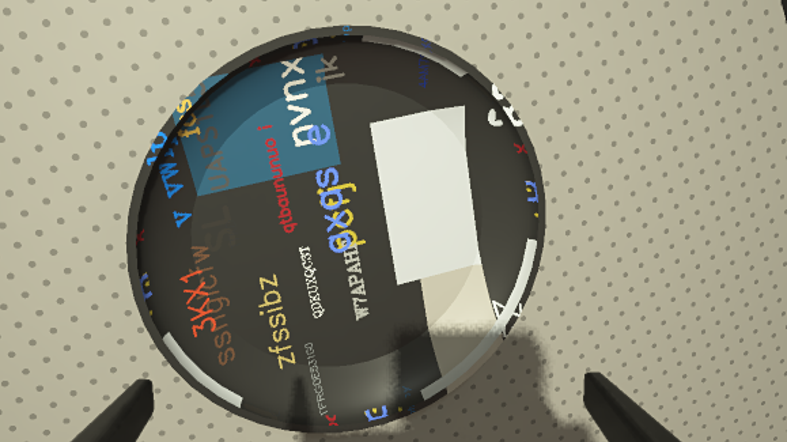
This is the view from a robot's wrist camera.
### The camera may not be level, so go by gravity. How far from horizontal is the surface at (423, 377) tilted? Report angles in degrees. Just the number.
39

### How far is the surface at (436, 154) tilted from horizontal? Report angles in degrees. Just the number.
0

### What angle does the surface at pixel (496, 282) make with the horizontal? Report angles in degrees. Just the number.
34

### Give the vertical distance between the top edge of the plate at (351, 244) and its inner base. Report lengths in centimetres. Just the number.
1.6

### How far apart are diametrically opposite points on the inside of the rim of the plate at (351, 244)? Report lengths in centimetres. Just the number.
17.5

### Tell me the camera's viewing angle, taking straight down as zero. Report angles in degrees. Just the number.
24

